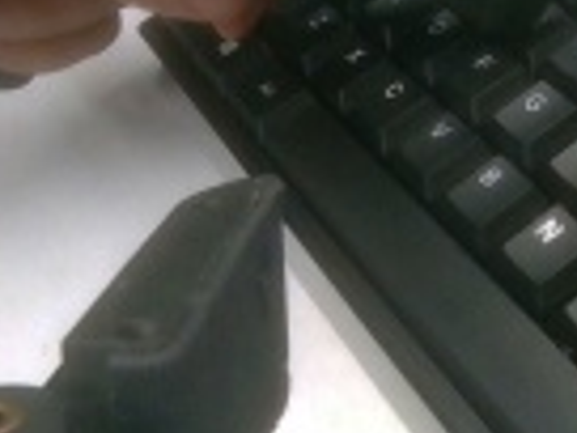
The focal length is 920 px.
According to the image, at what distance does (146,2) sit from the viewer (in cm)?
19.8

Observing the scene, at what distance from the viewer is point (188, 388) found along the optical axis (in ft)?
0.233

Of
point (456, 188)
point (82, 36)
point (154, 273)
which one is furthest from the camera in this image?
point (82, 36)

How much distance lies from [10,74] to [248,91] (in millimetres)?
60

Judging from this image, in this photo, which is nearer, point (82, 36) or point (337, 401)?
point (337, 401)

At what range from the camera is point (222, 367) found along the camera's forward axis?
7.8 cm

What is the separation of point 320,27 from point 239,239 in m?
0.157

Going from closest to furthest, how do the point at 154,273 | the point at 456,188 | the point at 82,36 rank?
the point at 154,273 → the point at 456,188 → the point at 82,36

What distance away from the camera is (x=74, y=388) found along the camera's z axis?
0.233 ft

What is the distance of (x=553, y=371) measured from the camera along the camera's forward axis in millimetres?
151

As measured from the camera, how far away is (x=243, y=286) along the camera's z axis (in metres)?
0.084

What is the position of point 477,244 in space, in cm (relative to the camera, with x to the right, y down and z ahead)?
(3.7, 0.5, 17.6)

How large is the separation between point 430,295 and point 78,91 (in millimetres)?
155

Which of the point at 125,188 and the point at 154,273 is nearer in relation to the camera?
the point at 154,273

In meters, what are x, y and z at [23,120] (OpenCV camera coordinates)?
(-0.077, -0.029, 0.290)

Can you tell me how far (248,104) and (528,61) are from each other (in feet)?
0.225

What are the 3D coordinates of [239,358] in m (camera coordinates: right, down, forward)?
(-0.004, 0.012, 0.081)

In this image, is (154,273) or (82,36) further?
(82,36)

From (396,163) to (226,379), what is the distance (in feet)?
0.409

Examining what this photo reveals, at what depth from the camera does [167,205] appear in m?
0.243

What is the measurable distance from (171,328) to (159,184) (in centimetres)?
17.9

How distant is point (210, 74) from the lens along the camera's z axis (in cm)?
24.4

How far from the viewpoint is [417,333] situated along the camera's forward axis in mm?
171
